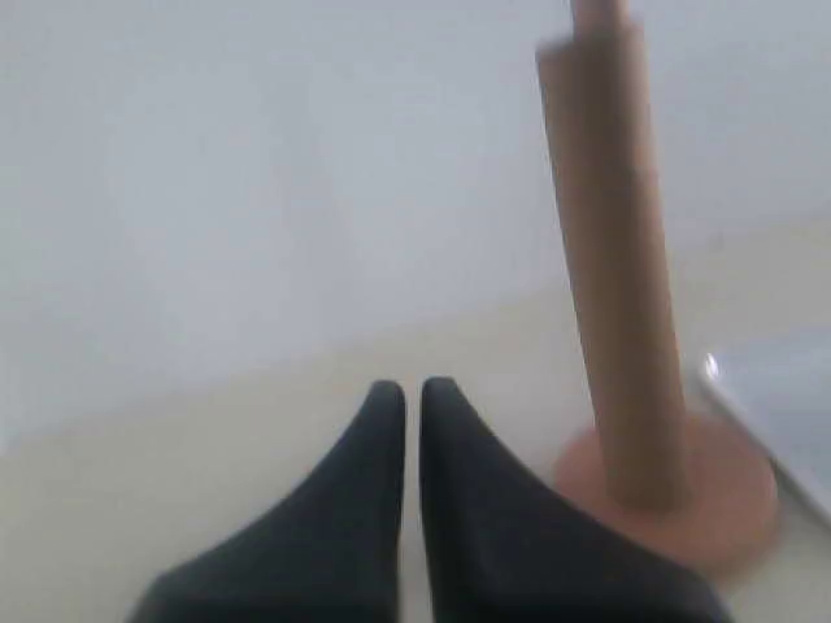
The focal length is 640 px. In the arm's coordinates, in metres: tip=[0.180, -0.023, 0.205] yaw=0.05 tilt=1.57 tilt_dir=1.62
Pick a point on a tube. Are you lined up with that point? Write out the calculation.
Tube: at (614, 260)
Where the gripper would land if lowered straight down: below the picture
Error right in the picture ≈ 0.081 m
Error up in the picture ≈ 0.167 m
Picture right, in the arm's axes = (cos(yaw), sin(yaw)) = (cos(0.05), sin(0.05)) = (0.999, 0.050)
Picture up, in the arm's axes = (-sin(yaw), cos(yaw)) = (-0.050, 0.999)
Move = error right × picture right + error up × picture up = 0.081 × (0.999, 0.050) + 0.167 × (-0.050, 0.999) = (0.073, 0.171) m
New position = tip + move = (0.180, -0.023) + (0.073, 0.171) = (0.253, 0.148) m
Length of the move = √(0.073² + 0.171²) = 0.186 m
Lined up (within 0.02 m)? 0.186 ≥ 0.02, so no
